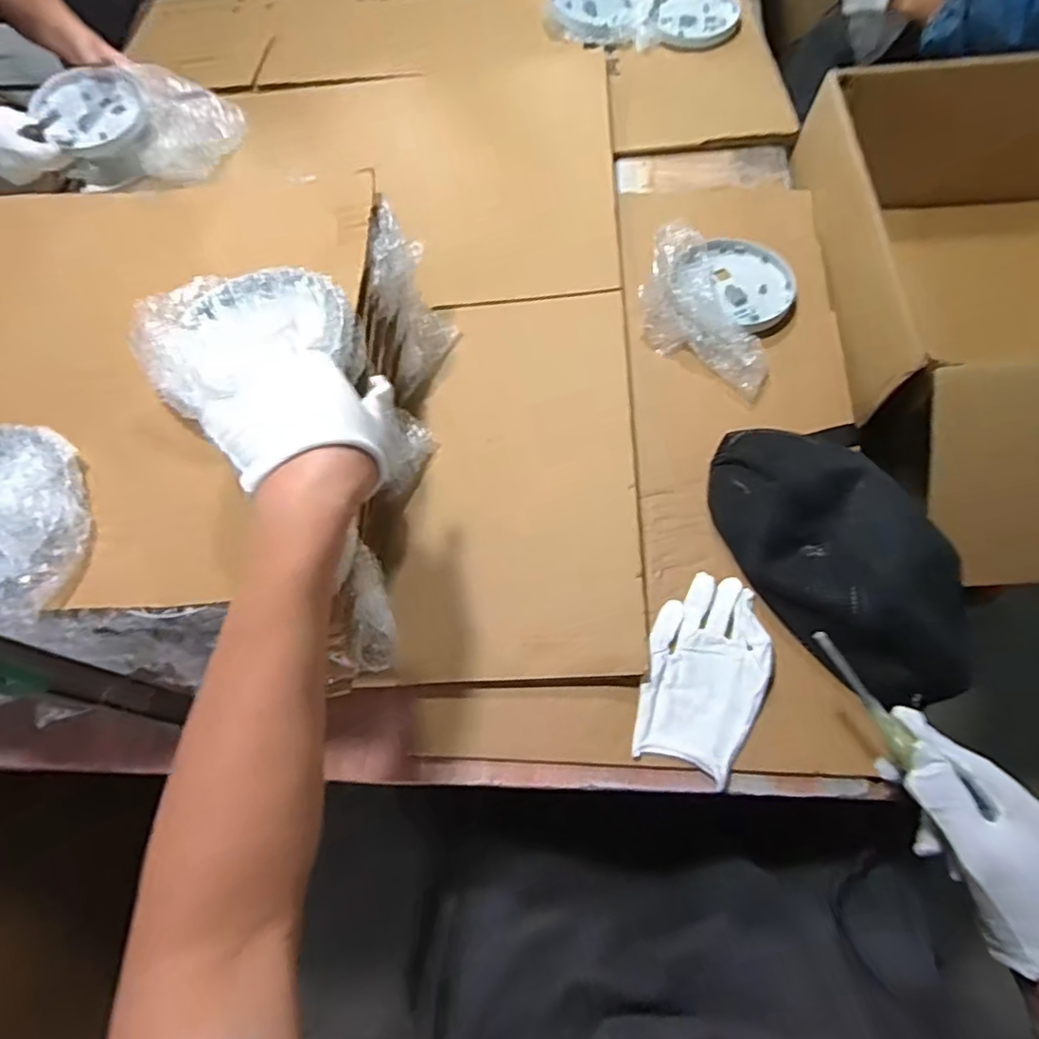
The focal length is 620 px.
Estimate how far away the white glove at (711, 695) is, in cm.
52.1
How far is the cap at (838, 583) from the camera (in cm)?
52.9
